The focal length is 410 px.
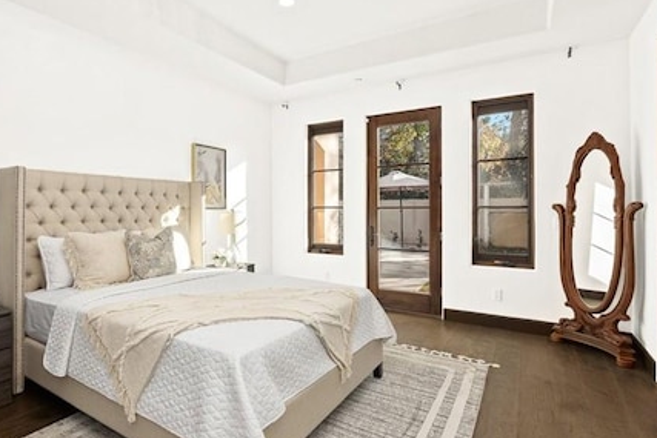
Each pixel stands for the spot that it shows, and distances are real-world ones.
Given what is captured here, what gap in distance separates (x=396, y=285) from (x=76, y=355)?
353cm

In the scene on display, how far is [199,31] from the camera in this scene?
337 cm

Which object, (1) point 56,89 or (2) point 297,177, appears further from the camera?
(2) point 297,177

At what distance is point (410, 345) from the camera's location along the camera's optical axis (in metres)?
3.69

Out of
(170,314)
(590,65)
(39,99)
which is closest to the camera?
(170,314)

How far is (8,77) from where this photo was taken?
254cm

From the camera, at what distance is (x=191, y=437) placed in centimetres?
156

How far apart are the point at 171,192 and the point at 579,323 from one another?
3764mm

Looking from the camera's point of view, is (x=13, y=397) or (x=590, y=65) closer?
(x=13, y=397)

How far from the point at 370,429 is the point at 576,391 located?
4.95 feet

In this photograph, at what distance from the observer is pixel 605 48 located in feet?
12.7

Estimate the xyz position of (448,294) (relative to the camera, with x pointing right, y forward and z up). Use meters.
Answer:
(1.22, 4.54, -0.79)

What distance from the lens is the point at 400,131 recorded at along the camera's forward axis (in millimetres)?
4783

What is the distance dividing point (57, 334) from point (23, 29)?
2176 mm

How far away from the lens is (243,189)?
16.2ft

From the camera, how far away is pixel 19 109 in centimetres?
261

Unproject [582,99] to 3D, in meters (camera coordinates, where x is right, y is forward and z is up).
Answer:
(2.22, 3.96, 1.08)

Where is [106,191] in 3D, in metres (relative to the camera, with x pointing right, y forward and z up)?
(-1.87, 3.19, 0.23)

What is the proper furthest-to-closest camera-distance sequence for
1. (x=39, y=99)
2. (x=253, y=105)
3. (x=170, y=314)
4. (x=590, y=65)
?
1. (x=253, y=105)
2. (x=590, y=65)
3. (x=39, y=99)
4. (x=170, y=314)

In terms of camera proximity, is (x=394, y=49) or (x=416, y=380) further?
(x=394, y=49)

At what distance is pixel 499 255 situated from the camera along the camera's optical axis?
4.36 metres

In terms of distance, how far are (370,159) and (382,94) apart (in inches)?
29.5

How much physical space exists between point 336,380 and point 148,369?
3.31 feet
